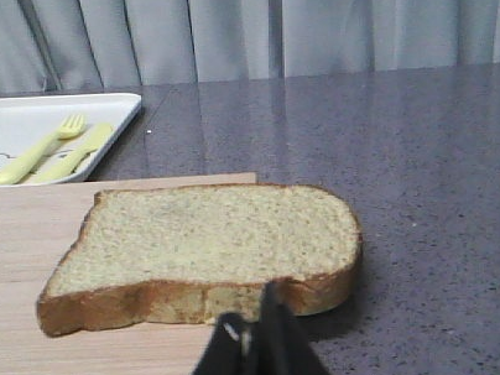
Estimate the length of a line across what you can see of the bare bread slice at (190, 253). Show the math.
Physical span ≈ 14.1 cm
Opposite edges: (57, 264), (360, 241)
Apparent span = sqrt((360 - 57)^2 + (264 - 241)^2) = 304 px
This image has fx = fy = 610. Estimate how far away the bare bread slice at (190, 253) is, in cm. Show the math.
Distance = focal length * physical span / apparent span = 610 * 14.1 / 304 = 28.3 cm
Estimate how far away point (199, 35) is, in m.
0.750
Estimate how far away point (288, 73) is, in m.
0.763
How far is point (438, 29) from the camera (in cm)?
72.8
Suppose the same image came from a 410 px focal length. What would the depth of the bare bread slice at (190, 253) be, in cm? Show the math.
Distance = focal length * physical span / apparent span = 410 * 14.1 / 304 = 19.0 cm
